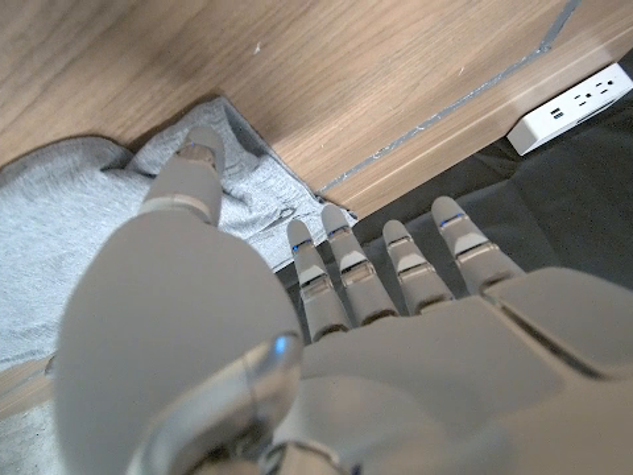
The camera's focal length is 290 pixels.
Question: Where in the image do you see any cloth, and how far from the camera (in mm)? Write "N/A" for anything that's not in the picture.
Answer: (20,284), 217 mm

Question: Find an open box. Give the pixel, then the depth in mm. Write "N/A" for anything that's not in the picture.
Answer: N/A

